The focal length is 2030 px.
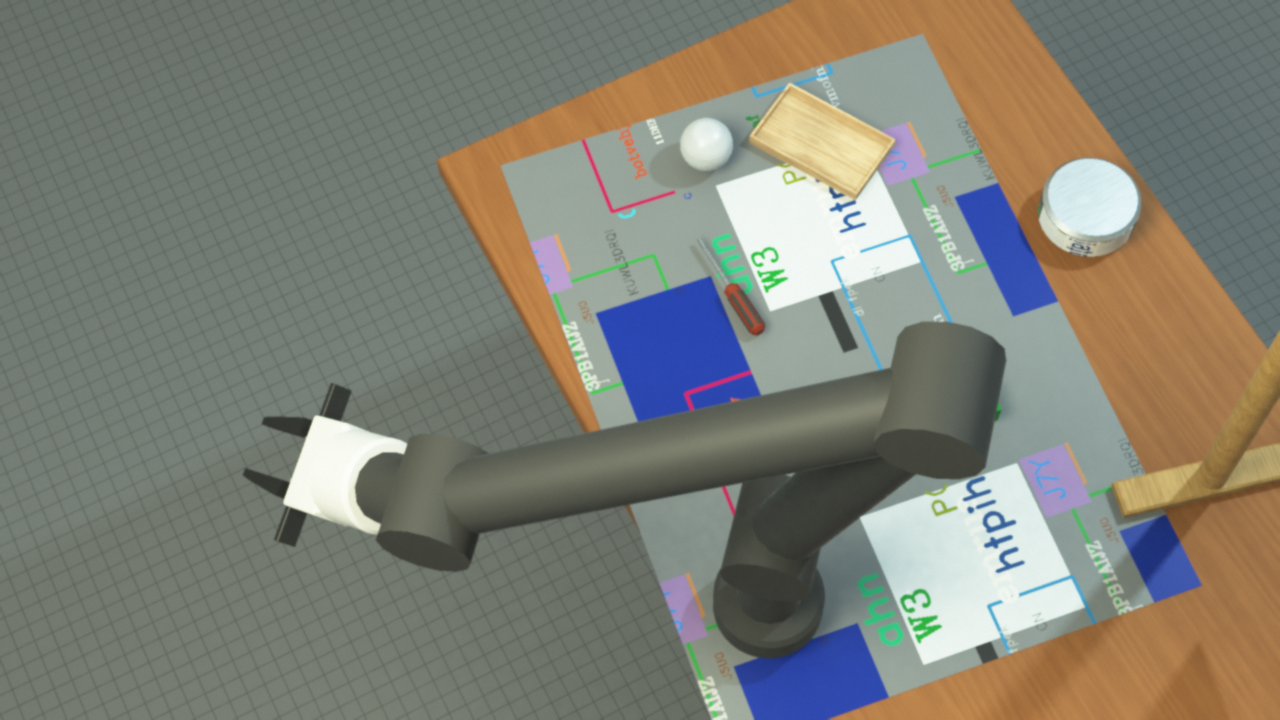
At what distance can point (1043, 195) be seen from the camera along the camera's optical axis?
5.803 feet

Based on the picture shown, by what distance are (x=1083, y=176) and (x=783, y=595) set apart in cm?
51.5

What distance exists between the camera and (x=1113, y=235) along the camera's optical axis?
1.748 metres

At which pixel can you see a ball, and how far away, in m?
(706, 144), 1.783 m

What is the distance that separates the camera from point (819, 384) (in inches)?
49.65

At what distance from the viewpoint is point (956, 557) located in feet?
5.436

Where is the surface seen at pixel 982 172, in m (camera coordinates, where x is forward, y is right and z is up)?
(1.816, 0.306, 0.168)

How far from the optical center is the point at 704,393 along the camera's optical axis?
1.725 m

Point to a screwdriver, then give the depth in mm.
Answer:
(738, 299), 1748 mm

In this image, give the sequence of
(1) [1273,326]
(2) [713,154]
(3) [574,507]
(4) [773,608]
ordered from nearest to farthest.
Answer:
(3) [574,507] → (4) [773,608] → (2) [713,154] → (1) [1273,326]

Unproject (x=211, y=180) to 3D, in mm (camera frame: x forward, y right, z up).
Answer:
(2716, -573, 240)

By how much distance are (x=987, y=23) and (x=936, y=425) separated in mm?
796

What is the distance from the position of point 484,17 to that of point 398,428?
631 millimetres

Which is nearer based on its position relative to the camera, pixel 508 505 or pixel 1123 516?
pixel 508 505

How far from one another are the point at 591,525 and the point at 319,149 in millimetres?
659

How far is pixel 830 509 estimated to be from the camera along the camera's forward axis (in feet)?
4.465

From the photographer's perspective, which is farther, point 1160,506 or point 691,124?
point 691,124

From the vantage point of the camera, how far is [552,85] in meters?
2.772

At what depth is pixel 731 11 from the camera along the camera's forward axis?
2821mm
